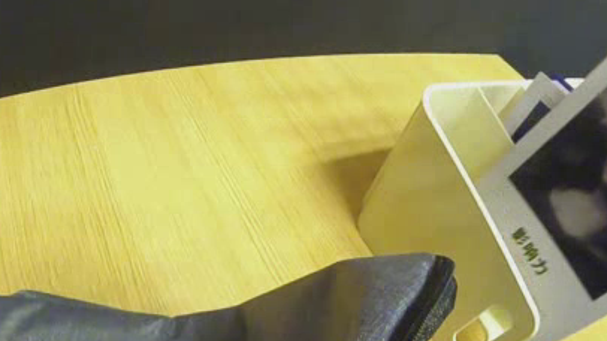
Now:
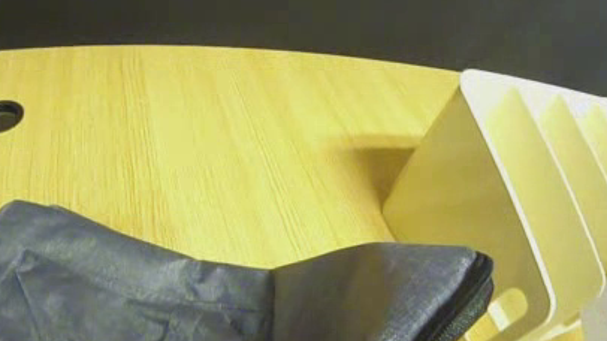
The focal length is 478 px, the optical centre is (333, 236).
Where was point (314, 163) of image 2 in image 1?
[282, 185]
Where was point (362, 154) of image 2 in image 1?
[330, 167]
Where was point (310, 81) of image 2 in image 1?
[262, 94]
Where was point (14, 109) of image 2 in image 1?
out of view
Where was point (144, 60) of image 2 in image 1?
[89, 98]
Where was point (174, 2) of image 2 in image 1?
[108, 34]
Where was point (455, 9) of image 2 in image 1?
out of view
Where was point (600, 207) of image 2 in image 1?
hidden
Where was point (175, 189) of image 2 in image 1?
[148, 239]
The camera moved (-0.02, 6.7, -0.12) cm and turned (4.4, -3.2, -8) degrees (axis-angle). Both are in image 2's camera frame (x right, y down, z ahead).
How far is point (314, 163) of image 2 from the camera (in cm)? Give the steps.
Same point in image 1: (282, 185)
Lens distortion: too large to triangulate
Depth by eye ≈ 54.0 cm
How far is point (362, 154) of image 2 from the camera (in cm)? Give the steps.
Same point in image 1: (330, 167)
Lens distortion: too large to triangulate
Depth by eye ≈ 57.9 cm
